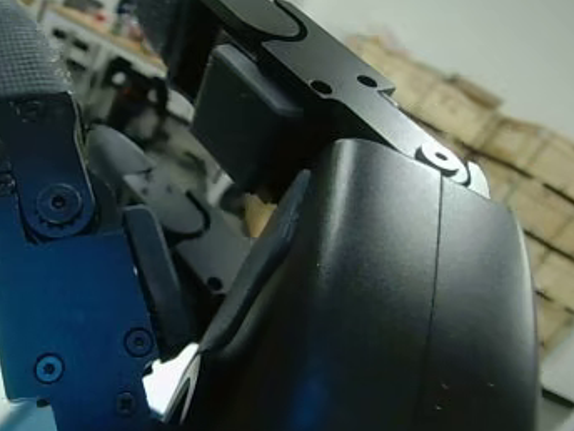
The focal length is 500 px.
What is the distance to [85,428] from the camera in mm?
65

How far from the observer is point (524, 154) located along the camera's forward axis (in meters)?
2.947

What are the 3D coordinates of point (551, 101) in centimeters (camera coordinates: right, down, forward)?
(140.7, -61.1, 314.8)

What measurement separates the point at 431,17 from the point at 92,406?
3.284 m

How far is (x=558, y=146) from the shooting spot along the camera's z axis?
2.925 metres

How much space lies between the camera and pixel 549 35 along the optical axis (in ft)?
10.173

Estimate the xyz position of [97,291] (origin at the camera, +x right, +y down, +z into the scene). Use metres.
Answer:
(-0.028, 0.011, 0.069)

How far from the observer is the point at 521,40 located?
3098 mm

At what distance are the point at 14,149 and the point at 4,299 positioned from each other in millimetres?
23

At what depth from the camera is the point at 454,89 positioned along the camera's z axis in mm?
2933

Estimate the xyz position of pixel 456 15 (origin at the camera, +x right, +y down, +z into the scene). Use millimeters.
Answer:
(889, -1074, 3066)

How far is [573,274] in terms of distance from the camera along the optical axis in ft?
10.058

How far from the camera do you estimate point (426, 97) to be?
2945mm

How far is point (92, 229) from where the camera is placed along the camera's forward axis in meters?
0.073
